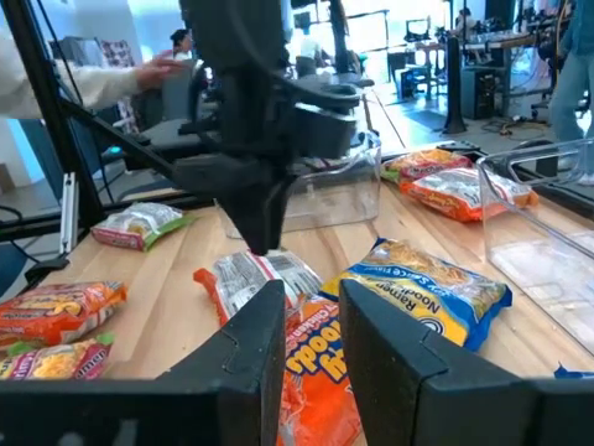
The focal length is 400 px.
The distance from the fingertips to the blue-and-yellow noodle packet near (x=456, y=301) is twenty-seven centimetres.
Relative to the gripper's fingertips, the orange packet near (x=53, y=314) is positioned twenty-three centimetres left, sixteen centimetres down and twenty-four centimetres forward.
